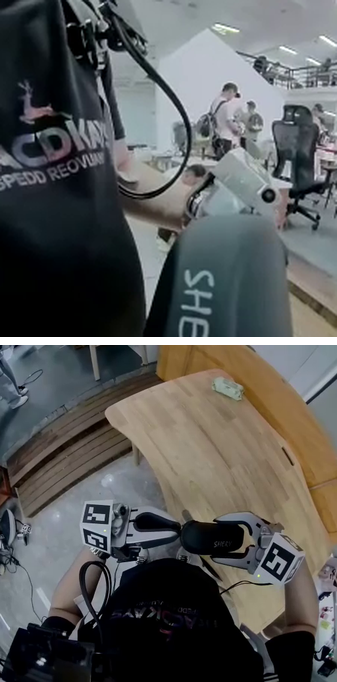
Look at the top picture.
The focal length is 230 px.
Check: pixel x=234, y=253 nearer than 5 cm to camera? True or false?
False
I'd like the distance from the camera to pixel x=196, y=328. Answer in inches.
Approx. 3.0 in
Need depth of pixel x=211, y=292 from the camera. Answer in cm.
Approx. 8.5 cm
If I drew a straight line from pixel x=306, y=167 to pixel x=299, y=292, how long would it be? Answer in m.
Approx. 1.160 m
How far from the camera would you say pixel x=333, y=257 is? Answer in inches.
Approx. 57.4 in
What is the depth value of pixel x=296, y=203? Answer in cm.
Approx. 215.4 cm
